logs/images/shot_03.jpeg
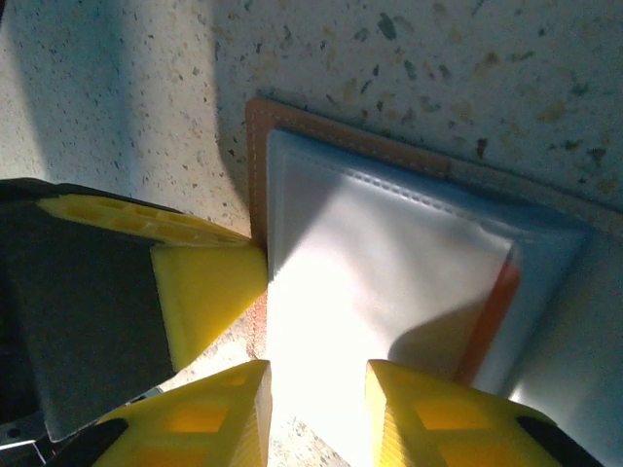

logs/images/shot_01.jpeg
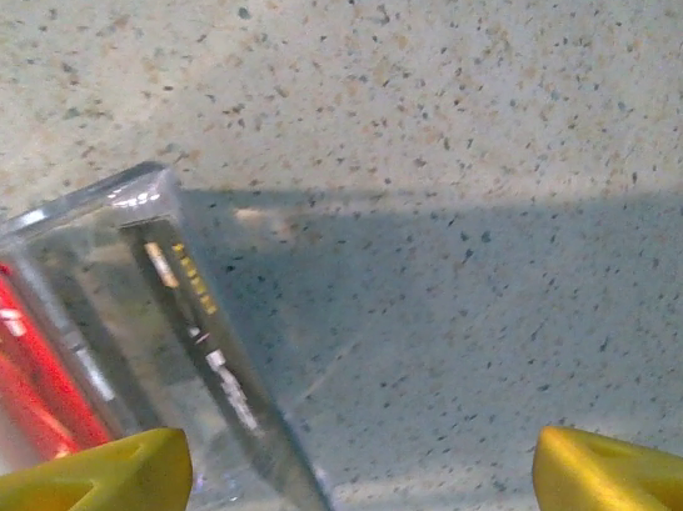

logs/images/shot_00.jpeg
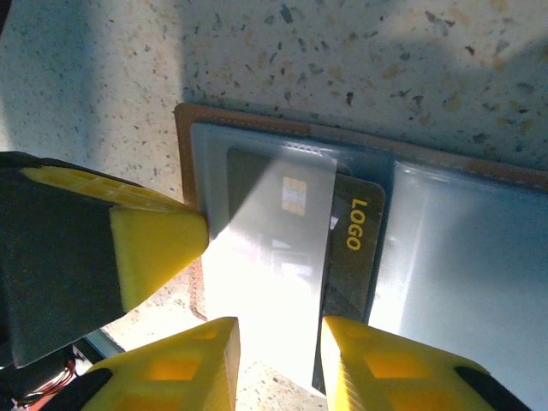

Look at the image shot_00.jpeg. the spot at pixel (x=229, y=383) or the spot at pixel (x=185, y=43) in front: the spot at pixel (x=229, y=383)
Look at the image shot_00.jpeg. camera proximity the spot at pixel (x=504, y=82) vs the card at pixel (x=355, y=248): the spot at pixel (x=504, y=82)
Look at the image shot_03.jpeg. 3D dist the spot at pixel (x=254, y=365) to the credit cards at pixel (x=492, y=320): 5.0cm
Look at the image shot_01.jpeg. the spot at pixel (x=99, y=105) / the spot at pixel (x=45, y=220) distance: 6.0cm
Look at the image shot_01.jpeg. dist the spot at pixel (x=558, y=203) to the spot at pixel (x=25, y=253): 17.1cm
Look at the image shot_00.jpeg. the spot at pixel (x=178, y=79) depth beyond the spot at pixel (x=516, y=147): 5.5cm
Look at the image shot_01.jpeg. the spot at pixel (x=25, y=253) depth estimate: 9.7cm
